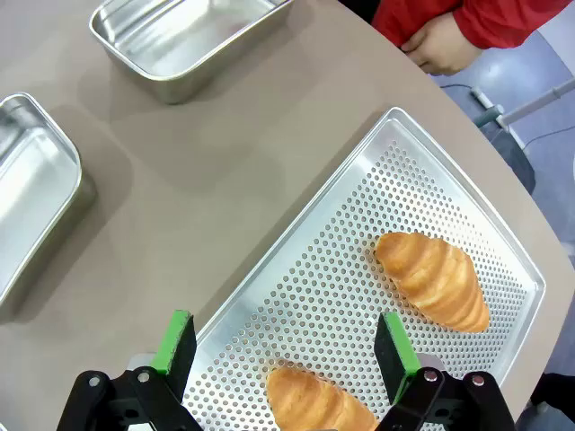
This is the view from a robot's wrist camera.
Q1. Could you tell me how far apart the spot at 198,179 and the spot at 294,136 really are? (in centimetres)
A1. 9 centimetres

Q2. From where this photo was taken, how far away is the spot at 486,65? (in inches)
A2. 64 inches

